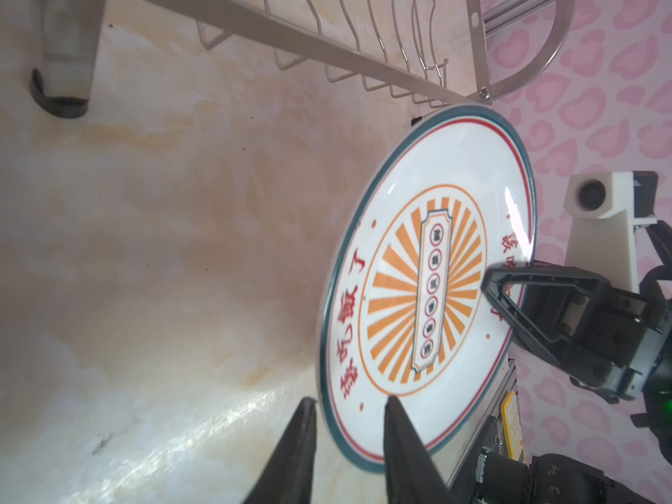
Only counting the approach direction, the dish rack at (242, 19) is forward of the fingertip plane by 4 cm.
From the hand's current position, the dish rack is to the left.
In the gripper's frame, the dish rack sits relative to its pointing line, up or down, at 11 cm up.
